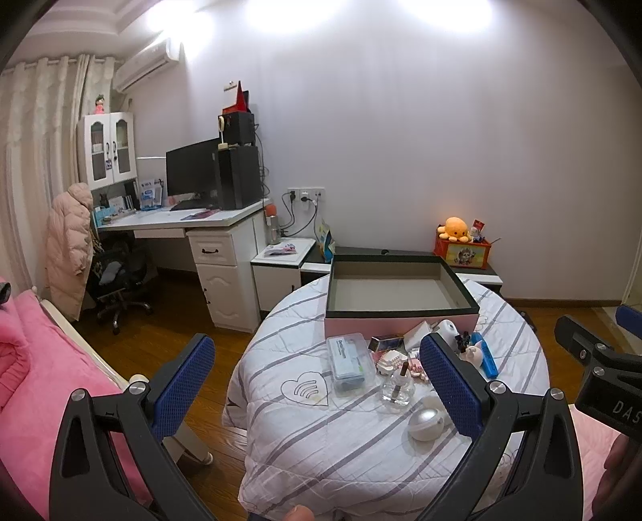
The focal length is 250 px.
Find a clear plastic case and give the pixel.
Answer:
(350,363)

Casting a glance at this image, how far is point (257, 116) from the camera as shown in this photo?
1410 millimetres

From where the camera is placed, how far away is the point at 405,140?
50.16 inches

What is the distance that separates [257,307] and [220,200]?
700 mm

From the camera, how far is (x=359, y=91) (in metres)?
1.212

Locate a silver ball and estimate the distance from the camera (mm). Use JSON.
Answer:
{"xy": [426, 419], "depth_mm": 222}

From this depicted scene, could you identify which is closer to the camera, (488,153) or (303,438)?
(303,438)

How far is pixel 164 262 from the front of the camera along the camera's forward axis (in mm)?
2203

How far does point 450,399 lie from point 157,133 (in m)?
2.428

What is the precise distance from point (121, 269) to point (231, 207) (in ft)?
3.303

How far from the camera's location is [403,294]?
0.521 metres

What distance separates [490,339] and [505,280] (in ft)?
4.973

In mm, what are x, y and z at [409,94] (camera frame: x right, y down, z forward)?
(566, -1015, 1143)

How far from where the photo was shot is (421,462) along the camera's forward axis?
0.194m

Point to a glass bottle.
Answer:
(396, 391)

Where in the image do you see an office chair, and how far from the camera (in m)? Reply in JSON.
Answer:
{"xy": [116, 277], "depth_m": 1.361}

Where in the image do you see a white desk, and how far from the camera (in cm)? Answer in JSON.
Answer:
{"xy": [225, 245], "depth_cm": 122.7}

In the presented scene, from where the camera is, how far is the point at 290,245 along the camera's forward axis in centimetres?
152.7

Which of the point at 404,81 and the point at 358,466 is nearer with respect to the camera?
the point at 358,466

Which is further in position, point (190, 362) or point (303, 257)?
point (303, 257)

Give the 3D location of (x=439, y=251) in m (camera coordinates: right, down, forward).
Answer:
(0.745, -0.075, 1.345)

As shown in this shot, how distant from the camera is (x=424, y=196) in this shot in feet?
4.535
